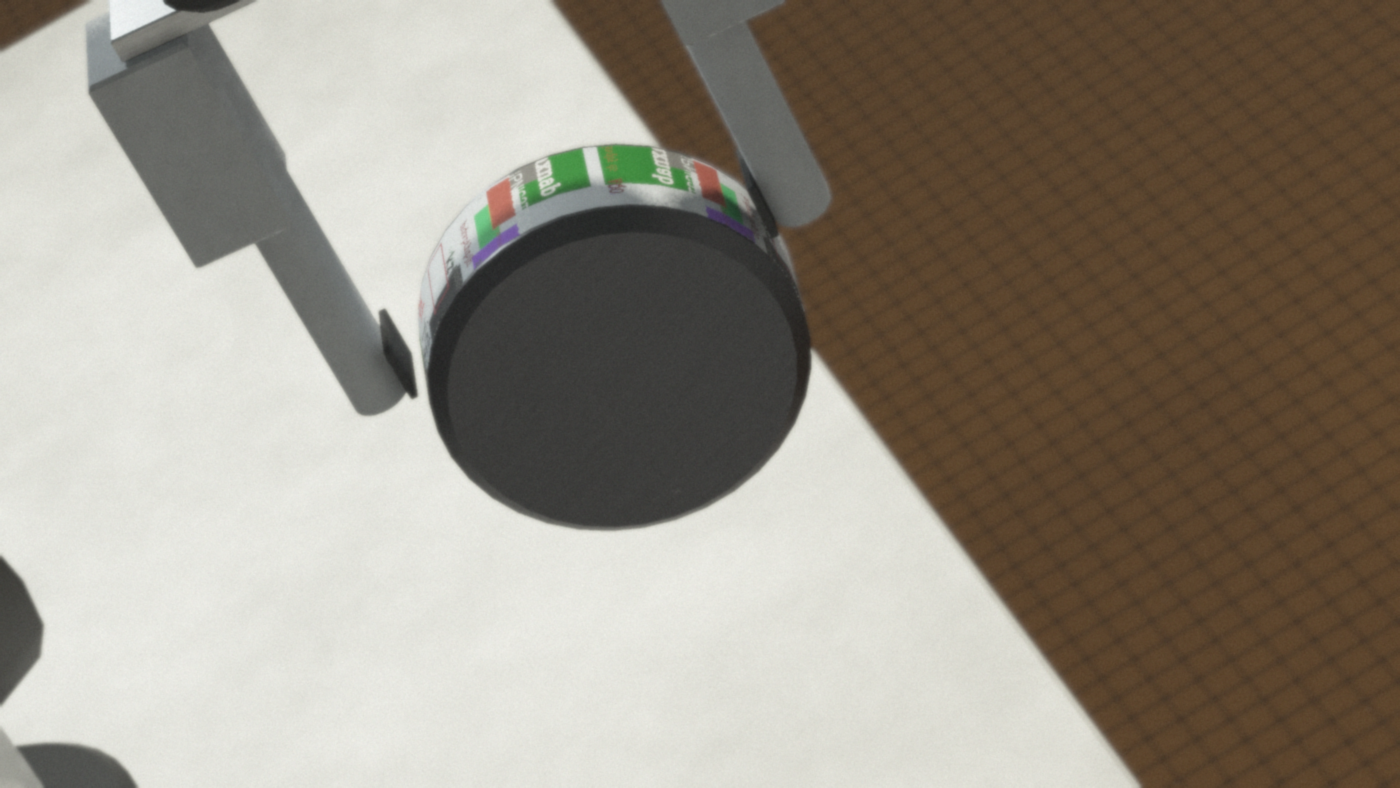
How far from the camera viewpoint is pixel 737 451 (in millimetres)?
988

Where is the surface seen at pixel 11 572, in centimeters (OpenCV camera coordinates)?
(-20.3, 5.3, 131.6)

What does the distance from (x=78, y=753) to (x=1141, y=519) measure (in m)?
1.549

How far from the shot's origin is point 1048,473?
2937mm

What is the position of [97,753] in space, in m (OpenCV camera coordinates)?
(-0.188, 0.112, 1.387)

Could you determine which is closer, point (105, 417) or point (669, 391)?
point (669, 391)

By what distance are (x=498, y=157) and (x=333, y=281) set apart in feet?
2.197

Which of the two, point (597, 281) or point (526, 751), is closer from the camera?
point (597, 281)

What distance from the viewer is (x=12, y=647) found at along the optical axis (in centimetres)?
132.1

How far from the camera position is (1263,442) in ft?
9.422

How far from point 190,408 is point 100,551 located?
0.072m

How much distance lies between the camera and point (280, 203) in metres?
0.940

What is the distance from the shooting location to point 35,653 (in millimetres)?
1340

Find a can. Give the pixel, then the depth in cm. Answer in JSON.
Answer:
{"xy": [612, 338], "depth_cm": 96.7}

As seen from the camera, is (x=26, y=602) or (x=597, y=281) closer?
(x=597, y=281)

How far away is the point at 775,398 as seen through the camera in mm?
981

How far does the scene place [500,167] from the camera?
162.3cm

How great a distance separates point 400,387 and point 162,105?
9.3 centimetres
